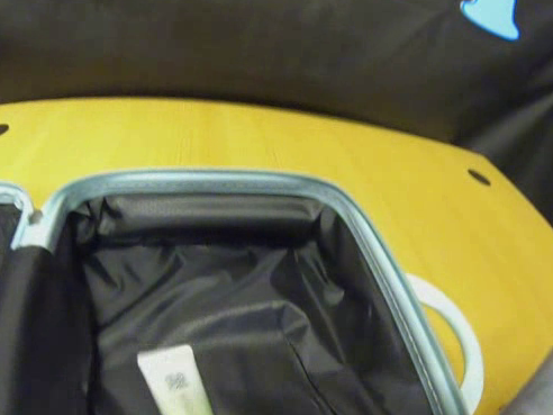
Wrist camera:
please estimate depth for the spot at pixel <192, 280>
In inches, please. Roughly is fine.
10 in
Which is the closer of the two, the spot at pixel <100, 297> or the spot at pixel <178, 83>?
the spot at pixel <100, 297>
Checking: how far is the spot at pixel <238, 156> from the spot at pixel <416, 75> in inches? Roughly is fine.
16 in
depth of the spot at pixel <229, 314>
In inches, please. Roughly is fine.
9 in
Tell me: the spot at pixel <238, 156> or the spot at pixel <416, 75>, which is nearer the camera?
the spot at pixel <238, 156>
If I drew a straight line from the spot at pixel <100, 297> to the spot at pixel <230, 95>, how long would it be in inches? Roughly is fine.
19 in
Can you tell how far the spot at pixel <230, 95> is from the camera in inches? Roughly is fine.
23 in
